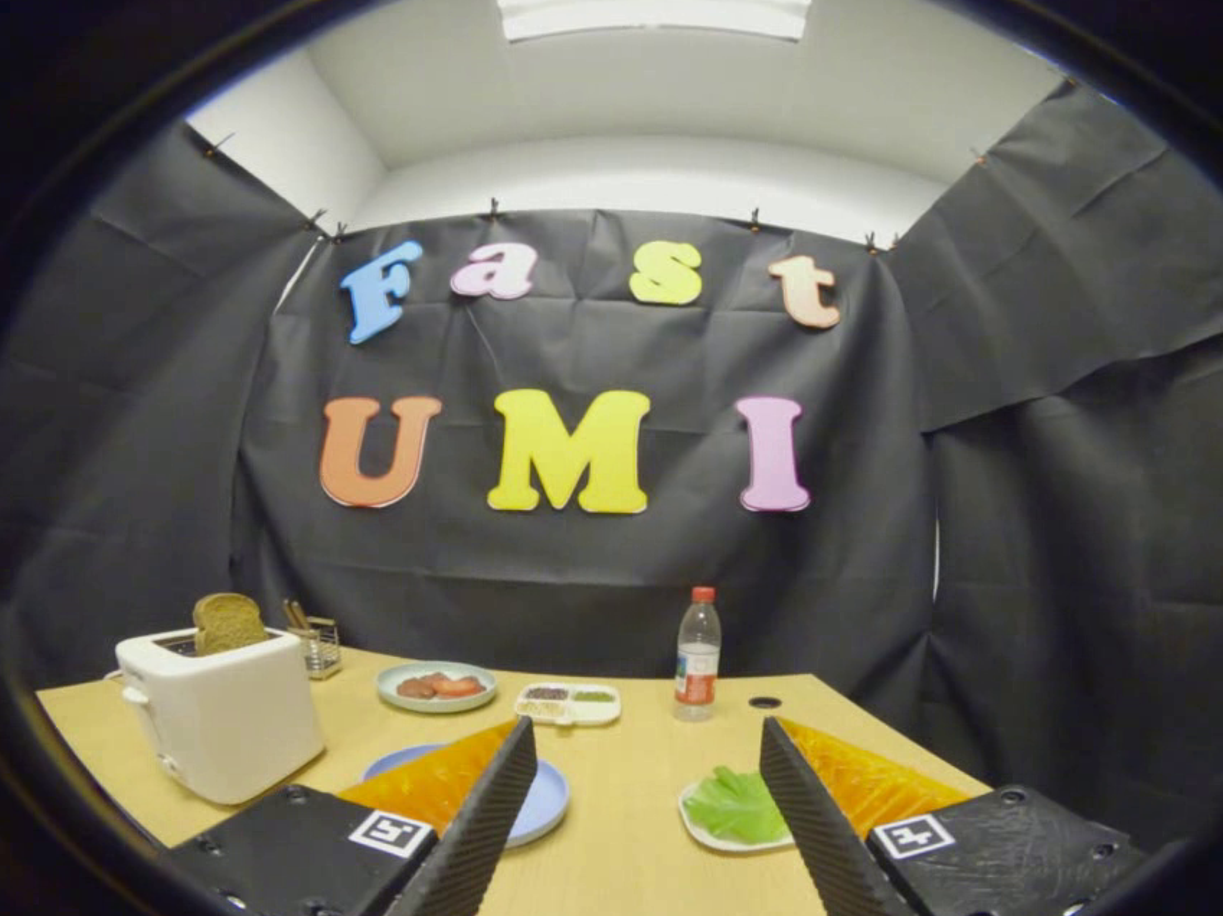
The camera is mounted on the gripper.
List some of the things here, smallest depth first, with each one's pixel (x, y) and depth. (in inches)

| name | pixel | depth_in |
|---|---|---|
| green lettuce | [728, 804] | 13.5 |
| blue plate | [546, 800] | 13.7 |
| metal utensil holder | [321, 648] | 23.4 |
| white plate | [565, 712] | 24.0 |
| plastic bottle | [699, 647] | 25.1 |
| orange letter | [342, 478] | 36.0 |
| yellow letter | [605, 441] | 41.2 |
| yellow letter | [666, 272] | 43.1 |
| orange letter | [803, 283] | 44.2 |

